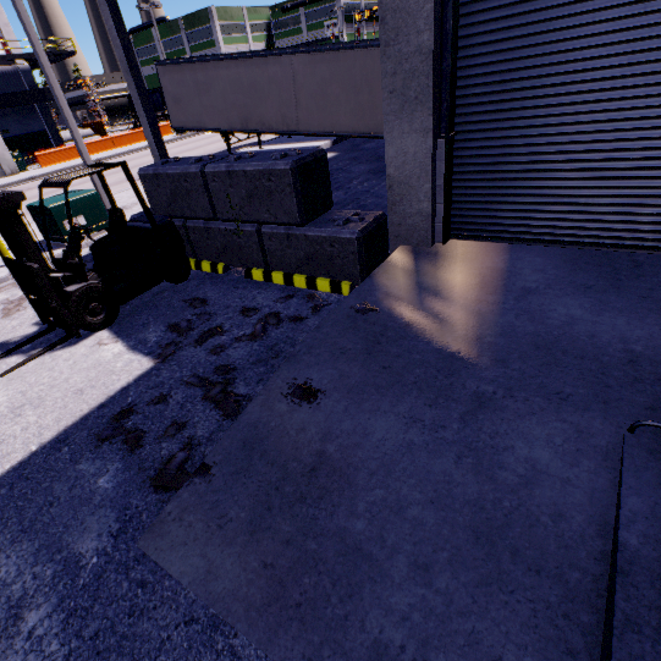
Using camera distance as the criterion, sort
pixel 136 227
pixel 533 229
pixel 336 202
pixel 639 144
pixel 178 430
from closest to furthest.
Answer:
pixel 178 430, pixel 639 144, pixel 533 229, pixel 136 227, pixel 336 202

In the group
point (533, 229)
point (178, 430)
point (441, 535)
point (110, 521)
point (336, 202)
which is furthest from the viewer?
point (336, 202)

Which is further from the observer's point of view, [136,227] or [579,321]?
[136,227]

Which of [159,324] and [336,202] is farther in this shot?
[336,202]

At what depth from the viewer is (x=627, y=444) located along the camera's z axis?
2873mm

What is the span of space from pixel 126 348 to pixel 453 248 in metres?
5.10

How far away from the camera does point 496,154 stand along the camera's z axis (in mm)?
5393

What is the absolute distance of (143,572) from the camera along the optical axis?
2.85 meters

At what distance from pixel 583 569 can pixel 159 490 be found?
10.6ft

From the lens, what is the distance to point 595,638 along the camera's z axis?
2159mm

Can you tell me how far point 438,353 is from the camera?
3.98m

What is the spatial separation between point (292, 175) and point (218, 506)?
4.63m

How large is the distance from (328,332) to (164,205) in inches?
209

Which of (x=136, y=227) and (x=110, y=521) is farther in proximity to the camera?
(x=136, y=227)

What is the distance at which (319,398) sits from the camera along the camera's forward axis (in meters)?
3.80

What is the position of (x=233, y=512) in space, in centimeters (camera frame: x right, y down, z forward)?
(-78, 147, 309)

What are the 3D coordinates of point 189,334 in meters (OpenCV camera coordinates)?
(-2.10, 0.06, 5.70)

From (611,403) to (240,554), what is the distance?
310 centimetres

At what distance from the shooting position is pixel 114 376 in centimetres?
503

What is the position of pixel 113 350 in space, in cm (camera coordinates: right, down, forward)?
(-322, 29, 561)

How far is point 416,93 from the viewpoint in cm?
515

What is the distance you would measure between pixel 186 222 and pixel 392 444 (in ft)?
21.3

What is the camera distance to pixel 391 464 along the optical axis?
3136 millimetres
